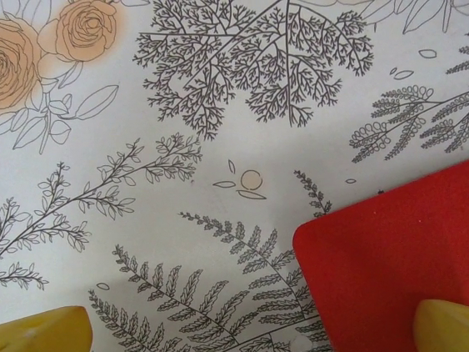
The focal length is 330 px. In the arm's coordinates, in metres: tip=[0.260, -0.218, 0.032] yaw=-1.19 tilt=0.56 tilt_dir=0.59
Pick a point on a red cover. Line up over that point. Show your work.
Red cover: pixel (409, 251)
Spot straight below the gripper: (258, 305)
Error right in the image ≈ 0.048 m
Error up in the image ≈ 0.018 m
Image right, in the arm's axes = (cos(yaw), sin(yaw)) = (cos(-1.19), sin(-1.19)) = (0.372, -0.928)
Image up, in the arm's axes = (-sin(yaw), cos(yaw)) = (0.928, 0.372)
Move = error right × image right + error up × image up = 0.048 × (0.372, -0.928) + 0.018 × (0.928, 0.372) = (0.035, -0.038) m
Target = tip + move = (0.260, -0.218) + (0.035, -0.038) = (0.295, -0.256) m
Length of the move = √(0.035² + (-0.038)²) = 0.052 m
Lined up before the move (within 0.02 m)? 0.052 ≥ 0.02, so no
